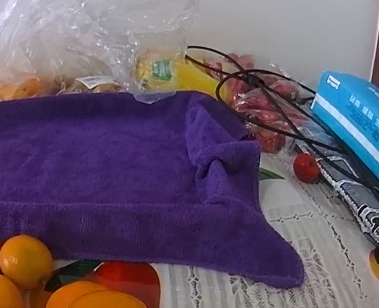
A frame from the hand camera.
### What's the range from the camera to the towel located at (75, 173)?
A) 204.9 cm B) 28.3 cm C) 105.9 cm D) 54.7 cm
B

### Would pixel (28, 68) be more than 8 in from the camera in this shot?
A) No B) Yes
B

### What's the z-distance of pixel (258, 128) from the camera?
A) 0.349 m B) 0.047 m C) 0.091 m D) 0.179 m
A

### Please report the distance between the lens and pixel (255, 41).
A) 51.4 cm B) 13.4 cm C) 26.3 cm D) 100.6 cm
A

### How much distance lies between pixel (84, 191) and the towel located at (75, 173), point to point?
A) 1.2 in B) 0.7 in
A

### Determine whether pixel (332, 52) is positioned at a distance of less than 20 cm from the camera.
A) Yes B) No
B

